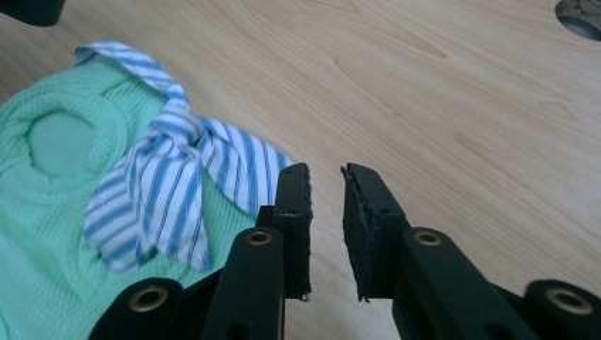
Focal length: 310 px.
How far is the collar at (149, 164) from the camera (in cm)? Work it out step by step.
Real span ≈ 7.9 cm
Endpoints: (91, 245), (189, 109)
Span in pixels = √((189 − 91)² + (245 − 109)²) = 168 px
Depth = focal length × real span / span in pixels = 310 × 7.9 / 168 = 14.6 cm
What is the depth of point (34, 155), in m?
0.171
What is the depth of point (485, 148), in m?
0.174
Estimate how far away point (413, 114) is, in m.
0.185
